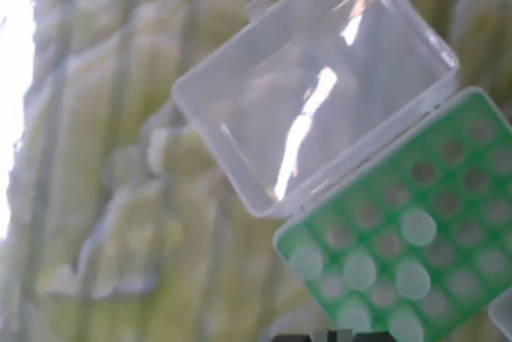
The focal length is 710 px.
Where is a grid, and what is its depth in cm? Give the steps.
Position in the image: (452, 220)
Edge pixels: (376, 164), (482, 306)
Apparent span = √((482 − 376)² + (306 − 164)²) = 177 px
Physical span ≈ 8.3 cm
Depth = focal length × physical span / apparent span = 710 × 8.3 / 177 = 33.3 cm
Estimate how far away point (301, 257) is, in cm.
33.0
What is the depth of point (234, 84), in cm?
46.4
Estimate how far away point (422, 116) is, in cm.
34.3
